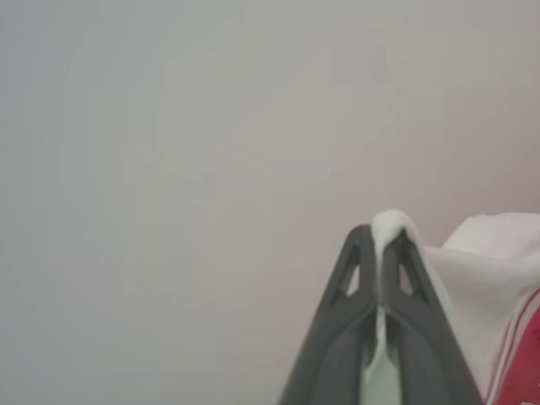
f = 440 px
Operator: What depth would a depth sensor at the camera report for point (409, 148)?
Robot: 10.3 inches.
Operator: What depth would a depth sensor at the camera report for point (439, 151)?
Robot: 10.1 inches.
Operator: What depth would a depth sensor at the camera report for point (121, 225)?
Robot: 12.8 inches.
Operator: What depth would a depth sensor at the camera report for point (514, 164)?
Robot: 10.1 inches.
Operator: What depth would a depth sensor at the camera report for point (483, 164)?
Robot: 10.1 inches.
Operator: What depth would a depth sensor at the camera report for point (316, 202)?
Robot: 11.2 inches.
Operator: How far from the camera would you say point (298, 162) is?
Robot: 11.4 inches.
Operator: How far apart, point to point, are point (121, 225) and point (298, 162)?
Robot: 5.0 inches.
